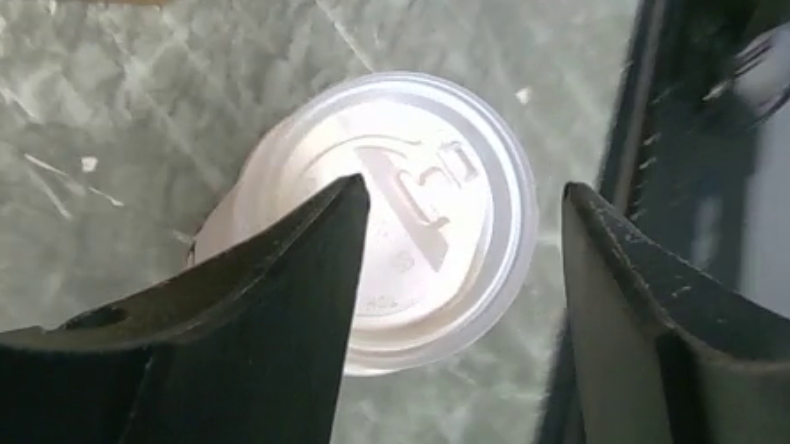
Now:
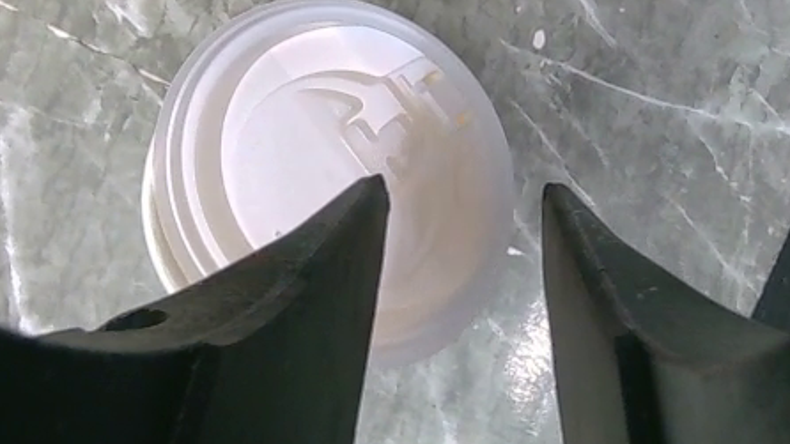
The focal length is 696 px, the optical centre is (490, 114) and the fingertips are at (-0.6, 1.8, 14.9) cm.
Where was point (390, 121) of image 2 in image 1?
[428, 173]
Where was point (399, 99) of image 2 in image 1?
[435, 158]
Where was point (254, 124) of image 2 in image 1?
[319, 169]
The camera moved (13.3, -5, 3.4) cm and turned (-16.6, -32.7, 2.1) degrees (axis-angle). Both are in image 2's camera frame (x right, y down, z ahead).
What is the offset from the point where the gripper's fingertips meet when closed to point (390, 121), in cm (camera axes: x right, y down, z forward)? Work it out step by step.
Match in image 1: (428, 173)
Lens distortion: small
Corrected for the turn = (428, 173) rotated by (16.6, 32.7, -2.1) degrees = (859, -48)
Disparity in x = 859 - 390 = 469 px
Pixels from centre = 859 - 490 = 369 px
Depth = (focal length * move right - pixels from centre * move ahead) / disparity = (696 * 13.3 - 369 * 3.4) / 469 = (9256.8 - 1254.6) / 469 = 8002.2 / 469 = 17.1 cm
Right of the camera = (x - centre x) * depth / focal length = (390 - 490) * 17.1 / 696 = -2.5 cm
Down from the camera = (y - centre y) * depth / focal length = (121 - 114) * 17.1 / 696 = 0.2 cm
Offset = (right, down, depth) - fingertips = (-2.5, 0.2, 17.1) - (-0.6, 1.8, 14.9) = (-1.9, -1.6, 2.2) cm
Between the fingers? no
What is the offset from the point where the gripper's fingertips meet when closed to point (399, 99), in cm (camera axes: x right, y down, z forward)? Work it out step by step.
Match in image 1: (435, 158)
Lens distortion: small
Corrected for the turn = (435, 158) rotated by (16.6, 32.7, -2.1) degrees = (868, -67)
Disparity in x = 868 - 399 = 469 px
Pixels from centre = 868 - 490 = 378 px
Depth = (focal length * move right - pixels from centre * move ahead) / disparity = (696 * 13.3 - 378 * 3.4) / 469 = (9256.8 - 1285.2) / 469 = 7971.6 / 469 = 17.0 cm
Right of the camera = (x - centre x) * depth / focal length = (399 - 490) * 17.0 / 696 = -2.2 cm
Down from the camera = (y - centre y) * depth / focal length = (99 - 114) * 17.0 / 696 = -0.4 cm
Offset = (right, down, depth) - fingertips = (-2.2, -0.4, 17.0) - (-0.6, 1.8, 14.9) = (-1.6, -2.2, 2.1) cm
Between the fingers? no
